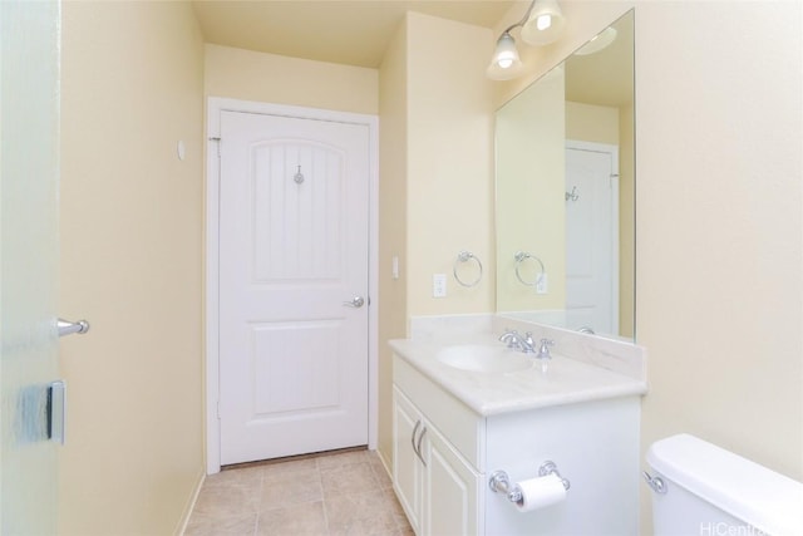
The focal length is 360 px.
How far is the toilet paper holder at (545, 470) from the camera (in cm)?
96.0
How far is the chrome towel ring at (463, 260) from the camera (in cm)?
180.7
